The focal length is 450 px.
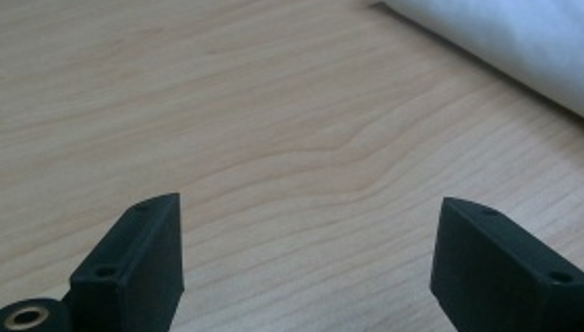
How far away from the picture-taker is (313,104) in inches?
8.27

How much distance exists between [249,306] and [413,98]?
0.12 m

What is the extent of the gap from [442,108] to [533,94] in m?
0.04

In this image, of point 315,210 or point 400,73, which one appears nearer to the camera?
point 315,210

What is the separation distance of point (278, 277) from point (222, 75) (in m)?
0.13

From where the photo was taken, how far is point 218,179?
0.18 m

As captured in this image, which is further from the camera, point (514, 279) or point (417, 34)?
point (417, 34)

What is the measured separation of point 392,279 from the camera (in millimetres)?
139

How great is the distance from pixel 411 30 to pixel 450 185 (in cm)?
11.8

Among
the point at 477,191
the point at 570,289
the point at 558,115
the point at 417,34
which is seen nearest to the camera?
the point at 570,289

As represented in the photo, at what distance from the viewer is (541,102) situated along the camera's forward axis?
0.640 feet

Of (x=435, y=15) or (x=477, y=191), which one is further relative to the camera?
(x=435, y=15)

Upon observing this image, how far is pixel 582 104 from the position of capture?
17.4 cm

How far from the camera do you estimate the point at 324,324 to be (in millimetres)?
130

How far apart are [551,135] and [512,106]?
22 millimetres

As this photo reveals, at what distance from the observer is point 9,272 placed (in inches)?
6.04

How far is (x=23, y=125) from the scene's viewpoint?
22.3cm

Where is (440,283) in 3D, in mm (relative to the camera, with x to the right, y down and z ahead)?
(32, 26, 98)

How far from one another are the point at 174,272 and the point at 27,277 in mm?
91

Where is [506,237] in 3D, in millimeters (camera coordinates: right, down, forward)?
(38, 13, 82)

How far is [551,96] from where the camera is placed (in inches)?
7.35

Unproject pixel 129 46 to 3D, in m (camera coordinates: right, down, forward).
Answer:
(-0.100, -0.073, 0.274)

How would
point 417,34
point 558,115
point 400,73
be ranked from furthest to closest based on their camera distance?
point 417,34 → point 400,73 → point 558,115
